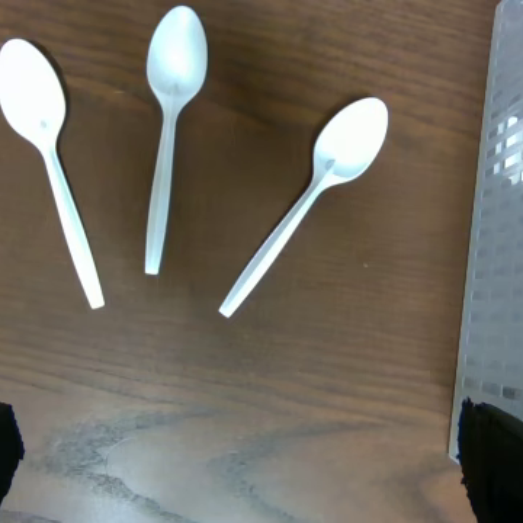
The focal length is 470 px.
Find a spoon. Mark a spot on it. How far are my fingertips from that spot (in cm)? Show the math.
Where the fingertips would meet: pixel (228, 430), depth ≈ 9.5 cm
Spoon: pixel (350, 140), depth ≈ 30.4 cm
Forward = object depth − fingertip depth = 30.4 − 9.5 = 20.9 cm
Right of the fingertips ≈ 7.7 cm
Down from the fingertips ≈ -11.3 cm
Total distance = √(forward² + right² + down²) = √(20.9² + 7.7² + (-11.3)²) = 25.0 cm
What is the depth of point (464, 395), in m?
0.29
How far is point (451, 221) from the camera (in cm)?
31.5
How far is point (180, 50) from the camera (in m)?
0.30
